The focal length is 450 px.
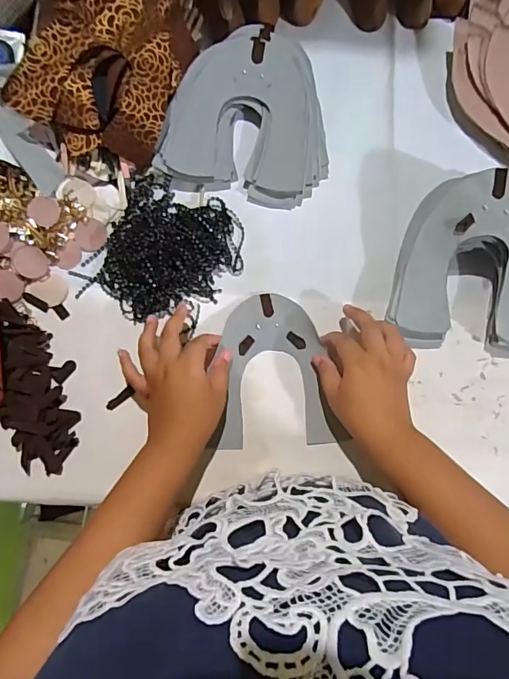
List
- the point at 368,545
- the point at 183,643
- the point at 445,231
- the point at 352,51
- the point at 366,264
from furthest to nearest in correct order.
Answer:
the point at 352,51 → the point at 366,264 → the point at 445,231 → the point at 368,545 → the point at 183,643

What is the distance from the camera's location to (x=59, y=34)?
46.1 cm

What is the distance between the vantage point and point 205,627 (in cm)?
17.3

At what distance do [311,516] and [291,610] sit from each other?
9.3 cm

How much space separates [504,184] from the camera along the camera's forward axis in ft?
1.413

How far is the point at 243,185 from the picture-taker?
523 millimetres

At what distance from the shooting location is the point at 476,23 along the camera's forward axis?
1.650ft

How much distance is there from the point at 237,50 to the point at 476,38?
26.8 cm

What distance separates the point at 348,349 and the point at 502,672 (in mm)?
293

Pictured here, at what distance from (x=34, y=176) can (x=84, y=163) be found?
0.055 meters

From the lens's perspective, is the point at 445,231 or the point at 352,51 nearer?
the point at 445,231

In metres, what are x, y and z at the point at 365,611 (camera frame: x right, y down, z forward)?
(0.045, 0.109, 0.181)

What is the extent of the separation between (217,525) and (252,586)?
6.3 centimetres

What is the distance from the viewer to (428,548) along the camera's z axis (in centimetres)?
24.1

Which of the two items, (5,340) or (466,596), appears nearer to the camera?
(466,596)

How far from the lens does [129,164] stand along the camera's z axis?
0.513 m

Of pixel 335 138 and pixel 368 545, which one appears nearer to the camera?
pixel 368 545

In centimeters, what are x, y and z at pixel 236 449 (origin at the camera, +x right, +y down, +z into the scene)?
(-1.9, 11.2, 46.0)

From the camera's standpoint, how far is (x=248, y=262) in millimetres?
505

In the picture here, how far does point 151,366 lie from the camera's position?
0.424 metres

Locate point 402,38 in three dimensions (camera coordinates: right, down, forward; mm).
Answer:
(183, -371, 554)

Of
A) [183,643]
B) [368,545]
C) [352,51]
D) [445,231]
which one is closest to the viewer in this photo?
[183,643]

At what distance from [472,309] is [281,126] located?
0.959ft
